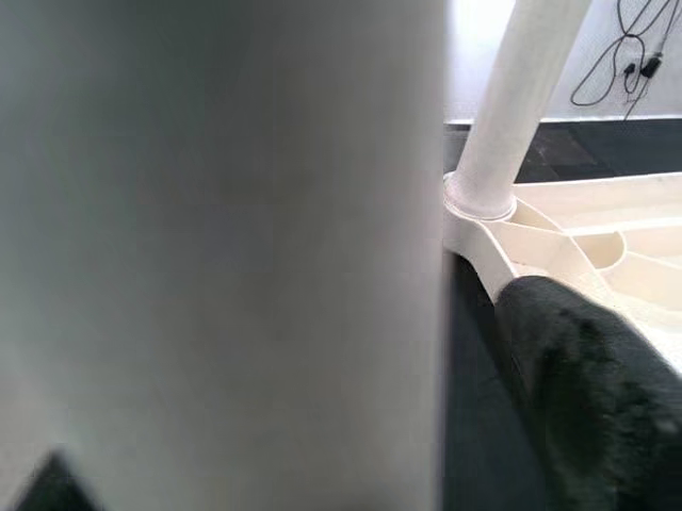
**Question:** Estimate the distance from the camera to the surface at x=33, y=42.
**Answer:** 6.8 cm

**Question:** Say how far the surface at x=99, y=284 is from the surface at x=579, y=228.
**Answer:** 28.8 cm

**Question:** Which is closer: the surface at x=579, y=228, the surface at x=106, y=176?
**Answer:** the surface at x=106, y=176

**Question:** Tell me the distance between the camera and the surface at x=276, y=155.
**Answer:** 7.4 cm

**Question:** Between the surface at x=99, y=284 and the surface at x=373, y=76, what's closest to the camera?
**Answer:** the surface at x=373, y=76

**Question:** What's the depth to the surface at x=496, y=257?
**Answer:** 25.1 cm

**Question:** Estimate the true distance between the surface at x=276, y=155 and the surface at x=106, y=176.
**Answer:** 2.7 cm

